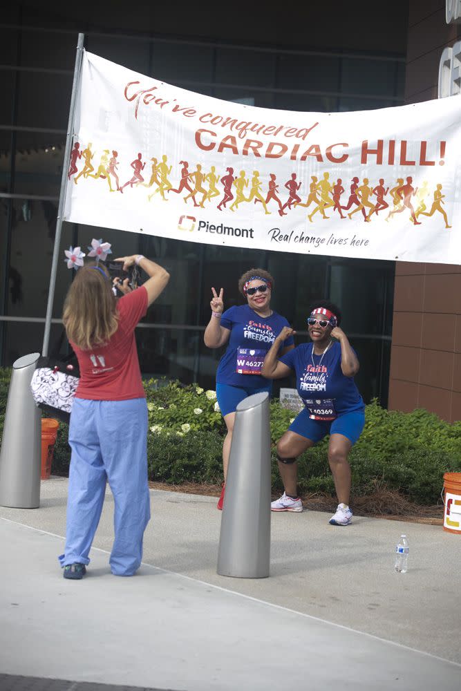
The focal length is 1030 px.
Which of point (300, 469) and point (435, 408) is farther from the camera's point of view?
point (435, 408)

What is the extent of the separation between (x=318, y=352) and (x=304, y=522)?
1292 millimetres

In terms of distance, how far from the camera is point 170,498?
8.55 m

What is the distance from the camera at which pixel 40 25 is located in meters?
18.6

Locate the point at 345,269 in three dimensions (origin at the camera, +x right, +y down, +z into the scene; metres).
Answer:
(2.16, -1.43, 19.33)

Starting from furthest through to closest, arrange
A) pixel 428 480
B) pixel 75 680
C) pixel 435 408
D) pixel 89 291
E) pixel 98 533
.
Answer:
pixel 435 408
pixel 428 480
pixel 98 533
pixel 89 291
pixel 75 680

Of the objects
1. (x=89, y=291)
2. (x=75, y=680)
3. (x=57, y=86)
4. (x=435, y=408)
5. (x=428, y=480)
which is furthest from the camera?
(x=57, y=86)

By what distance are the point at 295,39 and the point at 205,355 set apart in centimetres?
611

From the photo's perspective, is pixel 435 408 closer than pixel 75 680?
No

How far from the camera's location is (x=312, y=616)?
519cm

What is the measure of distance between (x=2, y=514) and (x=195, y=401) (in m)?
4.20

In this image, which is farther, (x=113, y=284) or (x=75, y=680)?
(x=113, y=284)

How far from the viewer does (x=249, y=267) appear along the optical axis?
18.9 metres

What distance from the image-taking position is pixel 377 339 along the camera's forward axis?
19594mm

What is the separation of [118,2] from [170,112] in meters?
10.7

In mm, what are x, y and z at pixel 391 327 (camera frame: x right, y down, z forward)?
(3071, -349, 19562)

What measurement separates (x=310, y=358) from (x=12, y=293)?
11.8 metres

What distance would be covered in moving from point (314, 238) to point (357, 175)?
0.62 m

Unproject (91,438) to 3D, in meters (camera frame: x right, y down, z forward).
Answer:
(-0.76, 0.51, 5.63)

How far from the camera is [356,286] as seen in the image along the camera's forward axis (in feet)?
64.0

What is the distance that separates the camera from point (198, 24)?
61.2ft

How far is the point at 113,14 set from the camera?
18438mm

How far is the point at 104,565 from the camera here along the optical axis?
600cm
